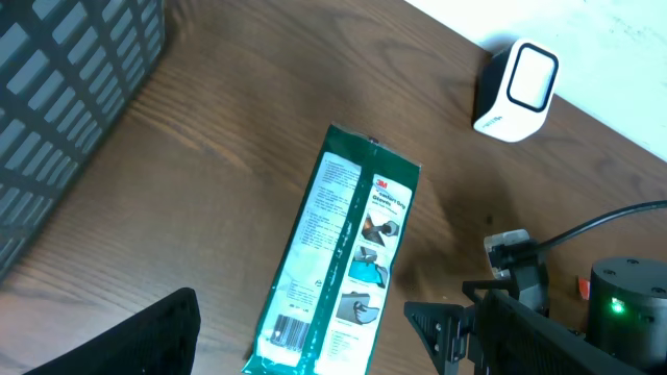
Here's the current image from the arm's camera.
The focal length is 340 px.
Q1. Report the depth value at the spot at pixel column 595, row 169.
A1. 59.0 centimeters

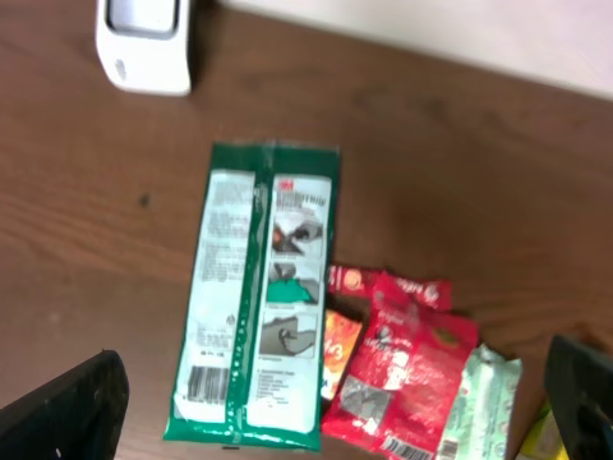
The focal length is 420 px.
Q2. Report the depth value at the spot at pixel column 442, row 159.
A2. 48.2 centimeters

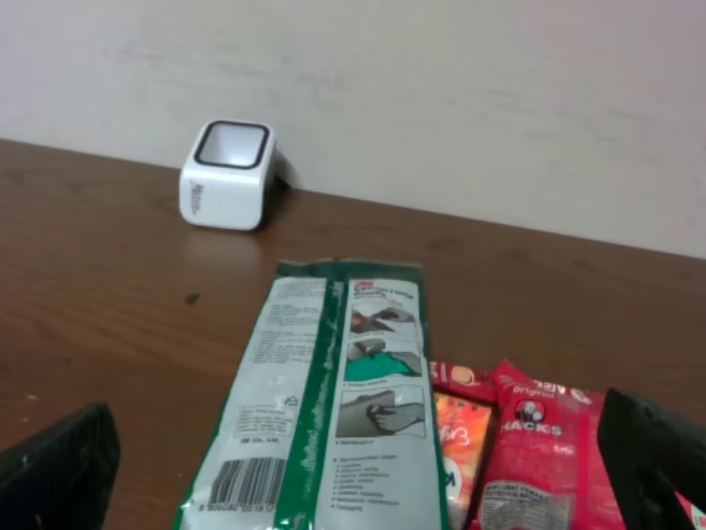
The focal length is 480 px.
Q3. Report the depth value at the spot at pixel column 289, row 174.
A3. 63.6 centimeters

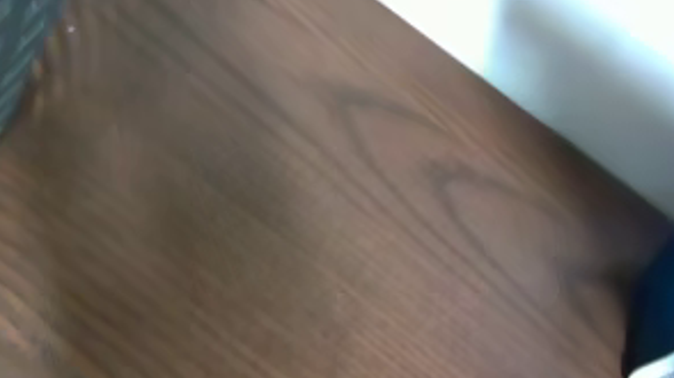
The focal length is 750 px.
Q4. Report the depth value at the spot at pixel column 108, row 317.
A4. 37.5 centimeters

